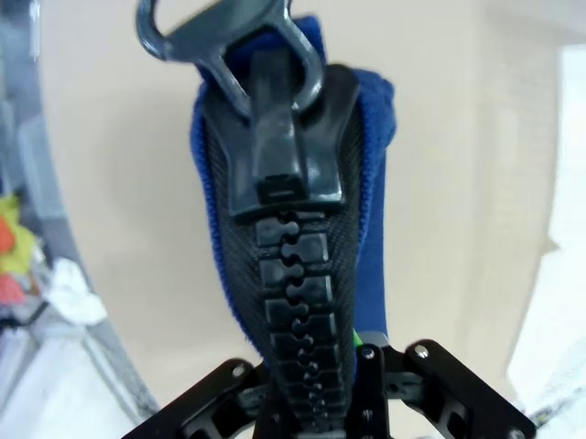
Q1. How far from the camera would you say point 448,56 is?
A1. roughly 8.0 in

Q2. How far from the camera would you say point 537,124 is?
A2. roughly 8.9 in

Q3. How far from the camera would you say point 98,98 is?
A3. roughly 7.6 in

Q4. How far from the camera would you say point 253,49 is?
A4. roughly 2.6 in

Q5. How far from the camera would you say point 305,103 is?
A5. roughly 2.6 in

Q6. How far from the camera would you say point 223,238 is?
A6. roughly 2.7 in

